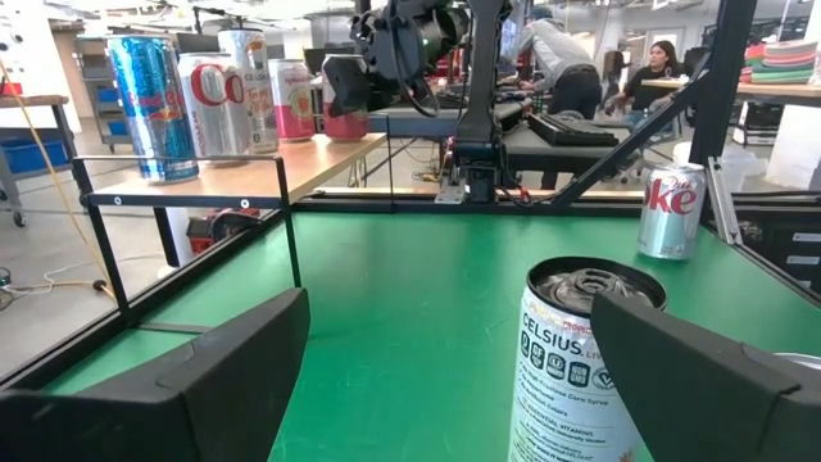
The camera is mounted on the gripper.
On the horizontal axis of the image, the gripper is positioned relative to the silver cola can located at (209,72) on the right.
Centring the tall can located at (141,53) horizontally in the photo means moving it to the right.
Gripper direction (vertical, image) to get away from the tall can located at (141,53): down.
